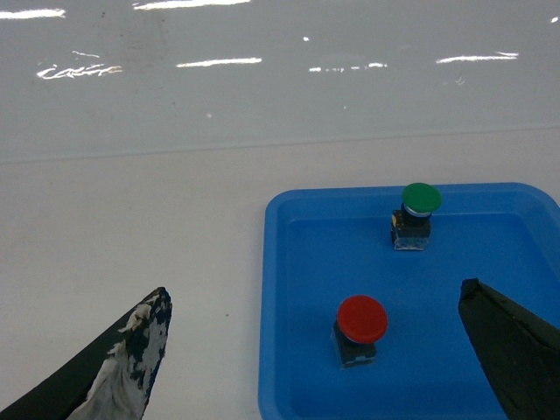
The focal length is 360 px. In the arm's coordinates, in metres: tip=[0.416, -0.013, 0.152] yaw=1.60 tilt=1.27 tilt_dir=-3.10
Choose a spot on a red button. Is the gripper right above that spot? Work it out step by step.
Red button: pixel (360, 323)
Where the gripper would land: below the picture
Error right in the picture ~ 0.039 m
Error up in the picture ~ 0.069 m
Picture right, in the arm's axes = (cos(yaw), sin(yaw)) = (cos(1.60), sin(1.60)) = (-0.029, 1.000)
Picture up, in the arm's axes = (-sin(yaw), cos(yaw)) = (-1.000, -0.029)
Move = error right * picture right + error up * picture up = 0.039 * (-0.029, 1.000) + 0.069 * (-1.000, -0.029) = (-0.070, 0.037) m
Goal = tip + move = (0.416, -0.013) + (-0.070, 0.037) = (0.346, 0.024) m
Distance to move = sqrt((-0.070)**2 + 0.037**2) = 0.079 m
Lined up (within 0.02 m)? 0.079 >= 0.02, so no
